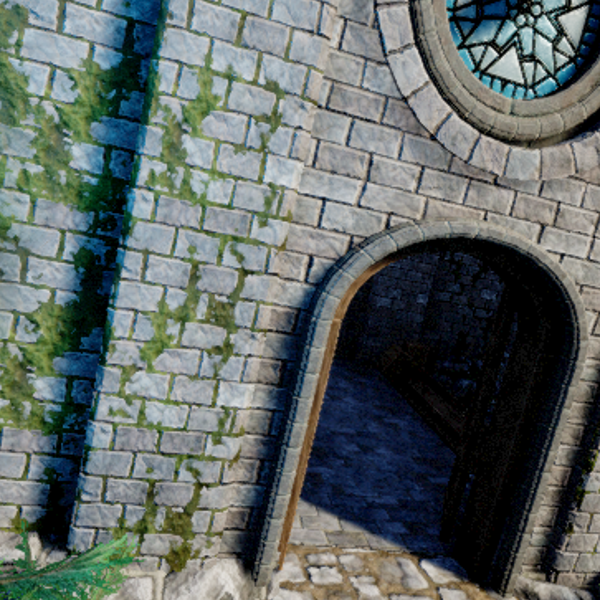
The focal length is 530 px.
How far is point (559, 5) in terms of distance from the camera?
3.70m

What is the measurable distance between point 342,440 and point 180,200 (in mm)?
4311

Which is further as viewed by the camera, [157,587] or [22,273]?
[157,587]

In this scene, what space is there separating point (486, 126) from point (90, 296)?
294cm

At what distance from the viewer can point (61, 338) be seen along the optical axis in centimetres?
347

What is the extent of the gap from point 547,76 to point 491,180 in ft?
3.20

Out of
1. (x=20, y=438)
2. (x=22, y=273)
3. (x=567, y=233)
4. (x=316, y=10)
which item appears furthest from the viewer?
(x=567, y=233)

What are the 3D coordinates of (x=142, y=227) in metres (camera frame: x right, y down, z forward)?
(-0.93, -0.44, 3.19)

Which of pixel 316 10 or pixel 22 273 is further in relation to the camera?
pixel 22 273

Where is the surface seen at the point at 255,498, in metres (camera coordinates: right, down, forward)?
(-0.31, 1.42, 3.90)

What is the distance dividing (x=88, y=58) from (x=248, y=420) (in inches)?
98.8

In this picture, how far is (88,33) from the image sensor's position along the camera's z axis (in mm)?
3074

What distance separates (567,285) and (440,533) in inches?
105

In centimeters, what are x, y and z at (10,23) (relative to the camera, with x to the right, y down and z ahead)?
(-163, -157, 299)

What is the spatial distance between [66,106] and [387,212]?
2.10 metres

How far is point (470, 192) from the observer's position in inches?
144

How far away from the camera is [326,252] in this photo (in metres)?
3.56

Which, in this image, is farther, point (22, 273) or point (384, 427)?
point (384, 427)

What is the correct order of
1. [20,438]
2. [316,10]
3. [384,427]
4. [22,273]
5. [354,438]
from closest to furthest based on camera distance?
[316,10]
[22,273]
[20,438]
[354,438]
[384,427]

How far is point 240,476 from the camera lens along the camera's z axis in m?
3.84

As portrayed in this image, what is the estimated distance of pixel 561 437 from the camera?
13.6ft

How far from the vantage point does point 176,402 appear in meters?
3.50

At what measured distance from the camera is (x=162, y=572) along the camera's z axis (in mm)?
3768
